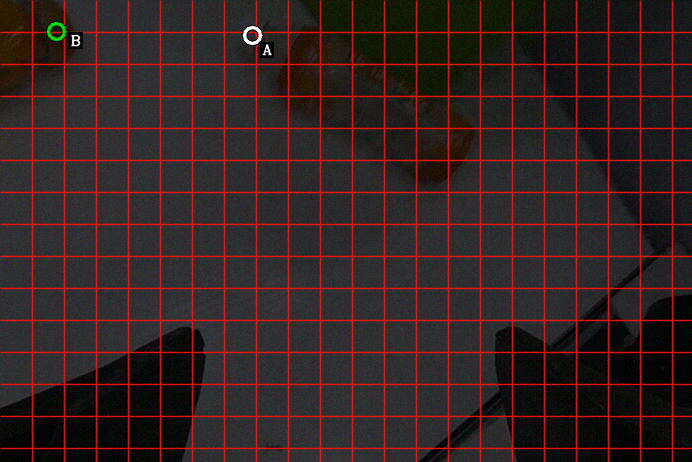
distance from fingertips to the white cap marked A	0.356 m
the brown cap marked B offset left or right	left by 0.199 m
